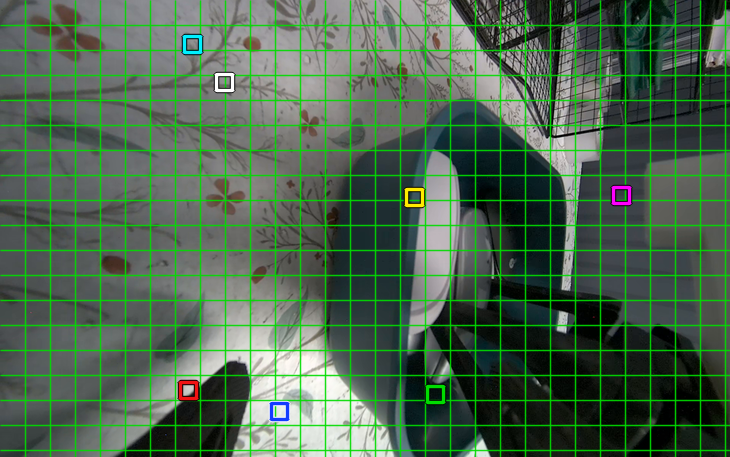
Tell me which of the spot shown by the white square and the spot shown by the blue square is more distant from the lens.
The spot shown by the blue square
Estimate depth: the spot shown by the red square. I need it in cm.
10.5cm
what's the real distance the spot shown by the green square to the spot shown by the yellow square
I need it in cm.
13.4cm
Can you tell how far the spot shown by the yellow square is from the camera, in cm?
9.1cm
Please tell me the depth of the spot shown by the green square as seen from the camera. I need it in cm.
16.3cm
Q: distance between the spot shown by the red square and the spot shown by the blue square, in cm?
4.8cm
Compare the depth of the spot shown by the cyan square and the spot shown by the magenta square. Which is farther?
The spot shown by the magenta square
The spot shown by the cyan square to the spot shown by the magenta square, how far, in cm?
82.7cm
